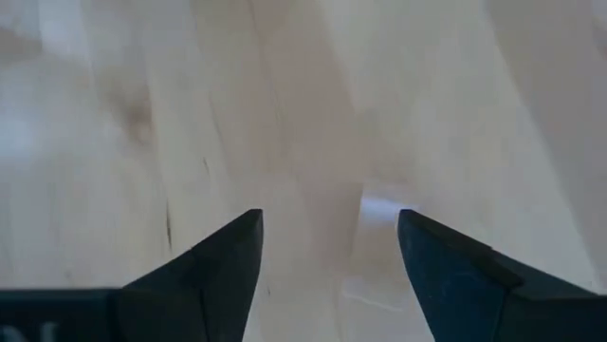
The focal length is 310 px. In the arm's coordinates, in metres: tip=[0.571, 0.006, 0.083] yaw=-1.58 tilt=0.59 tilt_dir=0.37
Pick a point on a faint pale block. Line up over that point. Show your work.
Faint pale block: at (373, 249)
Going straight down, the gripper lands at: (353, 225)
Gap right in the image ≈ 0.011 m
Gap up in the image ≈ -0.014 m
Image right, in the arm's axes = (cos(yaw), sin(yaw)) = (cos(-1.58), sin(-1.58)) = (-0.009, -1.000)
Image up, in the arm's axes = (-sin(yaw), cos(yaw)) = (1.000, -0.009)
Move = gap right × image right + gap up × image up = 0.011 × (-0.009, -1.000) + (-0.014) × (1.000, -0.009) = (-0.014, -0.011) m
Goal = tip + move = (0.571, 0.006) + (-0.014, -0.011) = (0.557, -0.005) m
Length of the move = √((-0.014)² + (-0.011)²) = 0.018 m
Lined up before the move (within 0.02 m)? 0.018 < 0.02, so yes
